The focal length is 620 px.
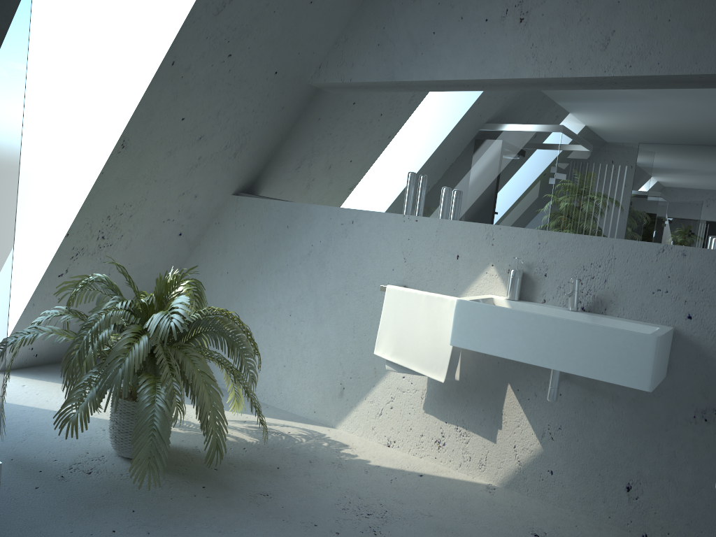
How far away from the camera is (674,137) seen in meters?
2.63

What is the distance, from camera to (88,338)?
7.83ft

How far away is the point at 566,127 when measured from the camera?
2881 mm

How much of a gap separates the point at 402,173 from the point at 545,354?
136cm

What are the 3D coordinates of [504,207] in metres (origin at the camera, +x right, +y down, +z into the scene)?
(0.72, -0.30, 3.05)

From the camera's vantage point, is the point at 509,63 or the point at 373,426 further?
the point at 373,426

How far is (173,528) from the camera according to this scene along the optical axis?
2227 millimetres

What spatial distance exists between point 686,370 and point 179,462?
220cm

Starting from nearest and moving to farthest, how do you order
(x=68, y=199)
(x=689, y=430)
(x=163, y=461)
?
(x=163, y=461) → (x=689, y=430) → (x=68, y=199)

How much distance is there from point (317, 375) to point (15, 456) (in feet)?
5.03

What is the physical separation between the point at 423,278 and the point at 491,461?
943 mm

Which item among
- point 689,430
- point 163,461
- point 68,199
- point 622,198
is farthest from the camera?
point 68,199

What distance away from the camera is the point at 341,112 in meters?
3.58

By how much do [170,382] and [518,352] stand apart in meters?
1.37

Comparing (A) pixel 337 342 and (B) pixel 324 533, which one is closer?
(B) pixel 324 533

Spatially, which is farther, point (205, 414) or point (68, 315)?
point (68, 315)

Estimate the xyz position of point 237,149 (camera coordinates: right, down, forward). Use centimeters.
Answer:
(-71, -69, 363)

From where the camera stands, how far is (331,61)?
11.4ft

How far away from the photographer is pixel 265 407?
367 cm

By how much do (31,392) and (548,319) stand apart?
281 centimetres

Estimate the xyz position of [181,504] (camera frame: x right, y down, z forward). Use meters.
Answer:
(-0.69, 0.92, 2.41)

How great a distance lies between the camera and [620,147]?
9.03 ft

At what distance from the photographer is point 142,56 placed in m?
2.93
